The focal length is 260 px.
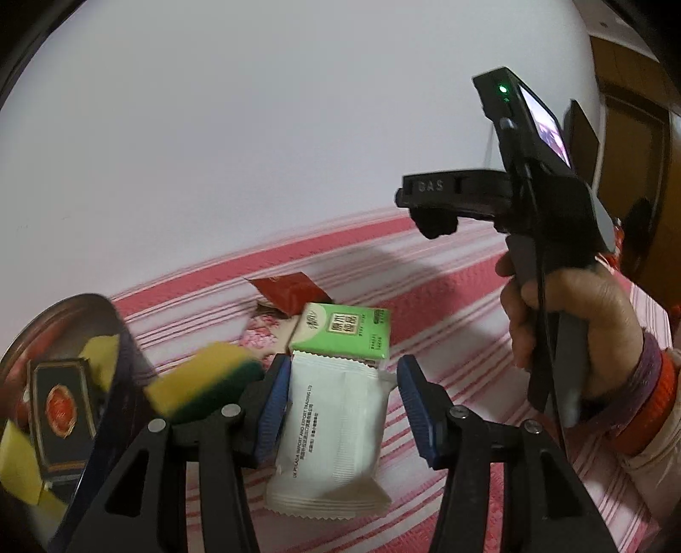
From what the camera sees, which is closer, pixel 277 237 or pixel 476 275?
pixel 476 275

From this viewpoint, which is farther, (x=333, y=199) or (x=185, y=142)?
(x=333, y=199)

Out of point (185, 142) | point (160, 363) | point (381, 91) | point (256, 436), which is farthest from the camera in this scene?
point (381, 91)

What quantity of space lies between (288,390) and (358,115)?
1.475 ft

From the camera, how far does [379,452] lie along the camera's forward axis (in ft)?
0.339

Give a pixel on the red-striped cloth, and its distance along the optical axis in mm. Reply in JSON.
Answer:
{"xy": [447, 298], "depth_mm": 260}

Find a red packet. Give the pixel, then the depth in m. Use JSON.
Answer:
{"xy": [290, 292], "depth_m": 0.236}

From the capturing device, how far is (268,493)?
8.5cm

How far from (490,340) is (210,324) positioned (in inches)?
10.55

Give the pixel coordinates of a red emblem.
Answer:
[62, 409]

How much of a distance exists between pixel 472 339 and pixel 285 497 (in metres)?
0.196

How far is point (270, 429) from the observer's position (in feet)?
0.269

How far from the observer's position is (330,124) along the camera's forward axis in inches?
14.64

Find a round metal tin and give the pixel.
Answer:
(64, 315)

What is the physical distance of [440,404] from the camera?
83 millimetres

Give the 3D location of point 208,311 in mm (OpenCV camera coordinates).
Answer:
(-140, 23, 251)

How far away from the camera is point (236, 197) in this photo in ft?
1.166

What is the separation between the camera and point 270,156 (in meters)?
0.350

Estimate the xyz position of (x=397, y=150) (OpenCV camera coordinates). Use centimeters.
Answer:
(11.2, -27.7, 46.0)

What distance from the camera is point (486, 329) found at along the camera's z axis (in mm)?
221

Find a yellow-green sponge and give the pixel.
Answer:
(204, 383)

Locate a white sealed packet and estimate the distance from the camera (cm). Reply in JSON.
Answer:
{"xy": [336, 434], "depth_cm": 10.2}

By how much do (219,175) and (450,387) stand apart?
378 mm
